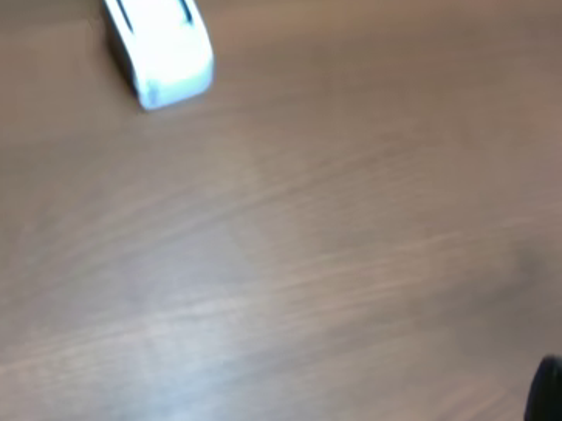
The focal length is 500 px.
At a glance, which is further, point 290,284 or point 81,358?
point 290,284

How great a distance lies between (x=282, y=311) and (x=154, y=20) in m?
0.318

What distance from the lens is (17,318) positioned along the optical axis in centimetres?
41.0

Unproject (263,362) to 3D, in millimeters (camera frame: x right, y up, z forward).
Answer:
(-17, -138, 455)

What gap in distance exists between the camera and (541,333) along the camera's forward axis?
21.71 inches

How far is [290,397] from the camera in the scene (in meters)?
0.449

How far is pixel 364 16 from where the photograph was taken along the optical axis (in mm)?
701

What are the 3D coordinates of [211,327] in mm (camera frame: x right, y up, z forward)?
(-64, -107, 455)

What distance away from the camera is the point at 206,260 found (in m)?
0.482

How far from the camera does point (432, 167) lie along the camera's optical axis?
24.12 inches

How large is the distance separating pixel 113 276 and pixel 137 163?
4.88 inches

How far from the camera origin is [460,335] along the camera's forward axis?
1.719 feet

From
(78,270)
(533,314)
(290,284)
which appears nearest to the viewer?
(78,270)

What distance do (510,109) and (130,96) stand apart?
0.489 meters

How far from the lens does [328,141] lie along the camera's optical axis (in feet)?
1.928

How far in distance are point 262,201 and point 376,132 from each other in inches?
7.01

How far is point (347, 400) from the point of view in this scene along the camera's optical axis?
0.462m

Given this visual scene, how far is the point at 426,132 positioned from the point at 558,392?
574 mm

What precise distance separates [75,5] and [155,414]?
1.516ft

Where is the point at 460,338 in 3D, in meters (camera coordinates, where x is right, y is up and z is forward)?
(0.177, -0.127, 0.522)

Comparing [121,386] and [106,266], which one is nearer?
[121,386]

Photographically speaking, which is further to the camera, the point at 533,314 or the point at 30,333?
the point at 533,314

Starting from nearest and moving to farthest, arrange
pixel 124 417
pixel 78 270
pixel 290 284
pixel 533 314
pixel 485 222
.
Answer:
pixel 124 417 < pixel 78 270 < pixel 290 284 < pixel 533 314 < pixel 485 222
